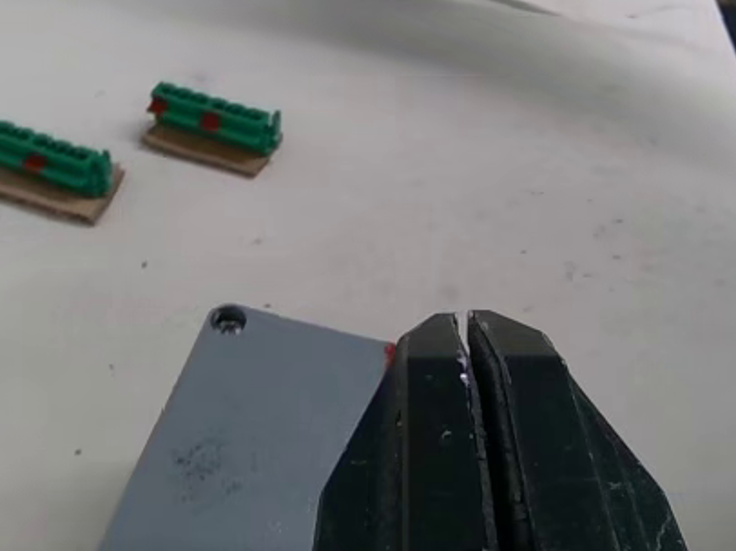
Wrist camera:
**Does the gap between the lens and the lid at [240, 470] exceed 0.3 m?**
No.

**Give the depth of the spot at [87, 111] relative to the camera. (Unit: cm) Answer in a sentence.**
The camera sees the spot at [87, 111] at a depth of 27.7 cm.

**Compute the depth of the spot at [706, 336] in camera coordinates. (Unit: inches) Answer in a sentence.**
The distance between the lens and the spot at [706, 336] is 9.6 in.

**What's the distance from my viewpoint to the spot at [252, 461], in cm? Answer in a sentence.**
The z-distance from the camera to the spot at [252, 461] is 13.3 cm.

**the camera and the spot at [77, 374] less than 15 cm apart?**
No.

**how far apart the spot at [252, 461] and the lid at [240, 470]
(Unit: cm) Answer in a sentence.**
Between the spot at [252, 461] and the lid at [240, 470], the distance is 0.3 cm.

